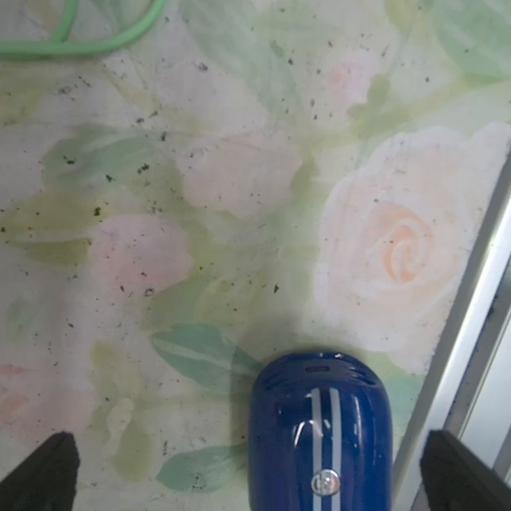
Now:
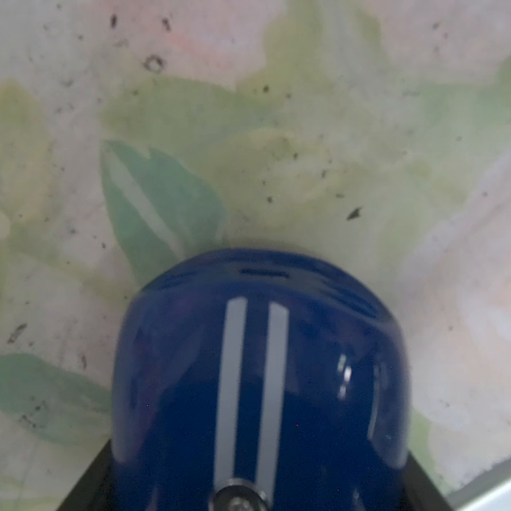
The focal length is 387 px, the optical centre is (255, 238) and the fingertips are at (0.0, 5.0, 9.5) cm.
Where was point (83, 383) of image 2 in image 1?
[210, 450]
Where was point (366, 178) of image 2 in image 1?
[269, 270]
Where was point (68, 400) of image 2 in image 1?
[208, 463]
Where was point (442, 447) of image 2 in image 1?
[401, 359]
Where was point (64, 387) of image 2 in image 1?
[202, 458]
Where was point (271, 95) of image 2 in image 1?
[204, 268]
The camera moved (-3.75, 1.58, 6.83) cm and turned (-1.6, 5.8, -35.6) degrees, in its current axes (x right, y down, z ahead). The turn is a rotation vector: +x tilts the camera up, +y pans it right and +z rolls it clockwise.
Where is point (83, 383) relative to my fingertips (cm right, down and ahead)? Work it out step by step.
Match in image 1: (210, 450)
Lens distortion: small, but non-square pixels can throw off triangulation
Depth by eye ≈ 9.6 cm
Right of the camera ≈ -4.2 cm
Down from the camera ≈ 3.4 cm
From the fingertips = (right, down, depth) - fingertips = (-4.2, 3.4, 9.6) - (0.0, 5.0, 9.5) = (-4.2, -1.6, 0.1) cm
Between the fingers? maybe
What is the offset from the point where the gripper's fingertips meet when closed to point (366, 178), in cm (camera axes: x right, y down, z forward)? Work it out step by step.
Match in image 1: (269, 270)
Lens distortion: small
With the camera's turn undone = (269, 270) rotated by (1.6, -5.8, 35.6) degrees = (214, 250)
Shift in x = 214 - 366 = -152 px
Pixels from centre = 214 - 255 = -41 px
Depth = (focal length · move right - pixels from centre · move ahead) / shift = (387 · (-3.75) - (-41) · 6.83) / (-152) = (-1451.25 - (-280.03)) / (-152) = -1171.22 / (-152) = 7.7 cm
Right of the camera = (x - centre x) · depth / focal length = (366 - 255) · 7.7 / 387 = 2.2 cm
Down from the camera = (y - centre y) · depth / focal length = (178 - 238) · 7.7 / 387 = -1.2 cm
From the fingertips = (right, down, depth) - fingertips = (2.2, -1.2, 7.7) - (0.0, 5.0, 9.5) = (2.2, -6.2, -1.8) cm
Between the fingers? no
